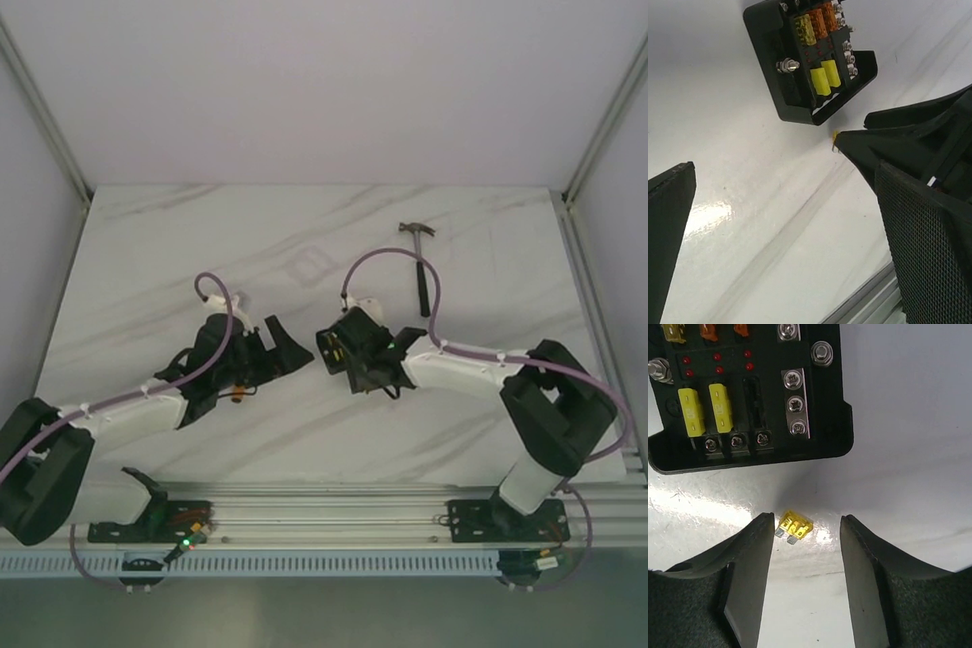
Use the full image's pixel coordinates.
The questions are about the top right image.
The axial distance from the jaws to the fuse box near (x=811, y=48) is 9.7 cm.
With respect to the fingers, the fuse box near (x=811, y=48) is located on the right.
